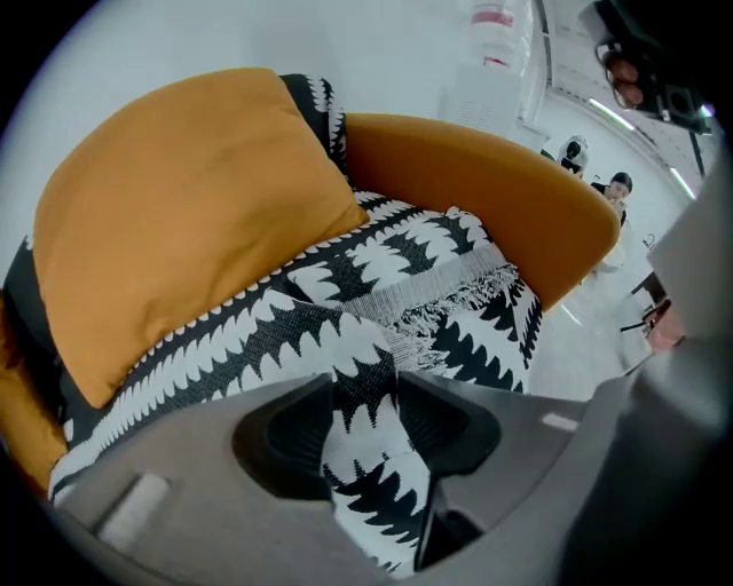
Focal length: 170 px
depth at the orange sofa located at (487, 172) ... 18 cm
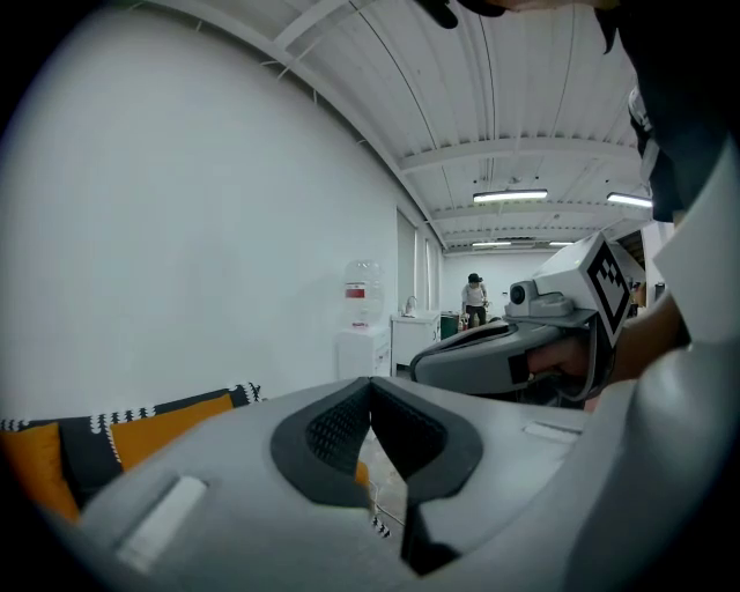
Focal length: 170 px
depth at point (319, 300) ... 111 cm
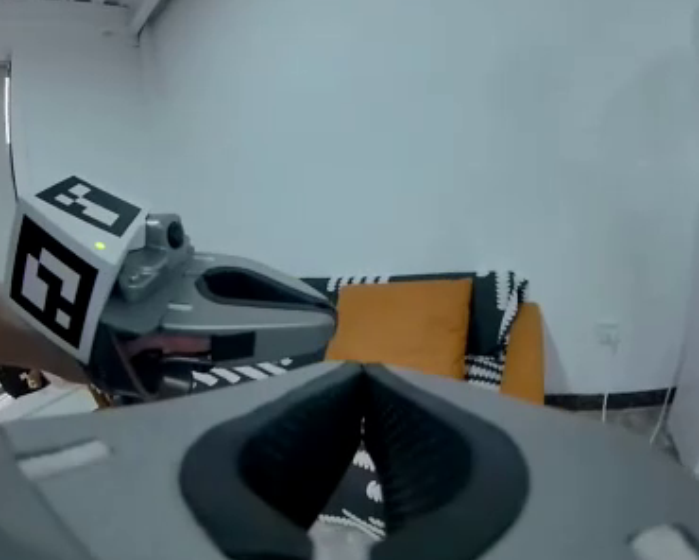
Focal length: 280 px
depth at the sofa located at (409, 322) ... 88 cm
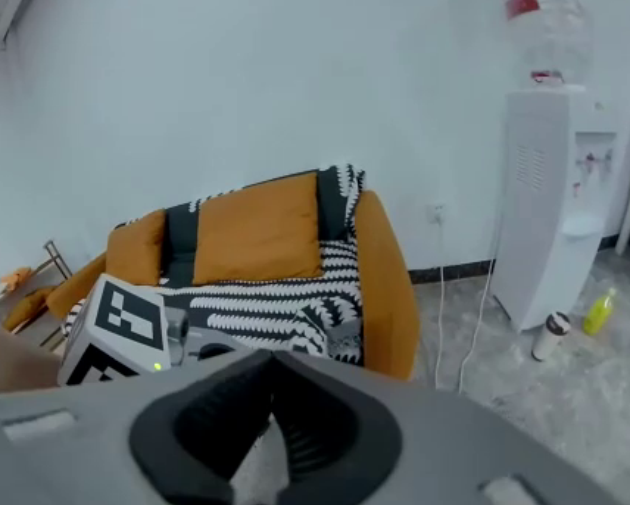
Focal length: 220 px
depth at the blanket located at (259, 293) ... 63 cm
